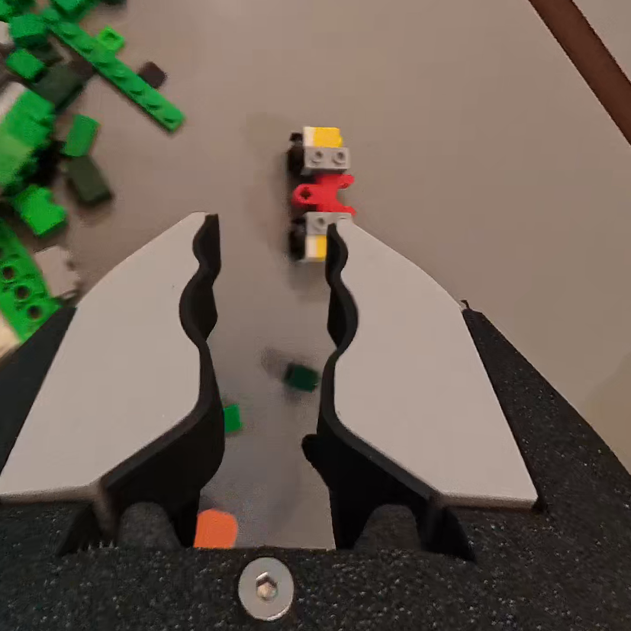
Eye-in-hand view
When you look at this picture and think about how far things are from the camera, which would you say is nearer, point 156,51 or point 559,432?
point 559,432
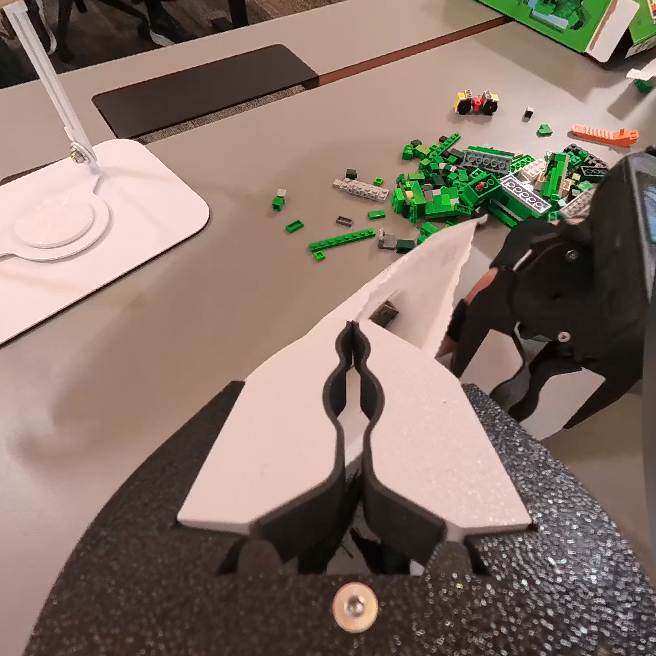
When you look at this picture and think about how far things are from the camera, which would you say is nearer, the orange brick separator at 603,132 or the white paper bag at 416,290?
the white paper bag
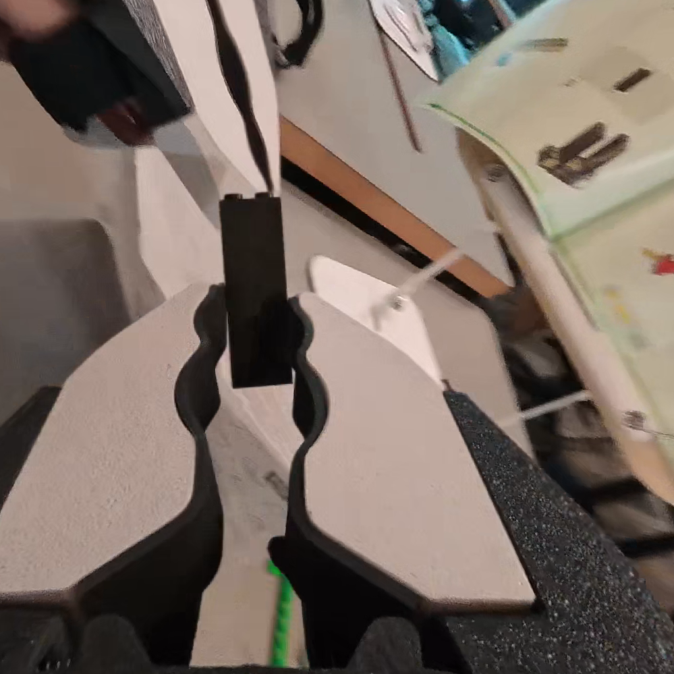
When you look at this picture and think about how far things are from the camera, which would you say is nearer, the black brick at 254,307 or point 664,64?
the black brick at 254,307
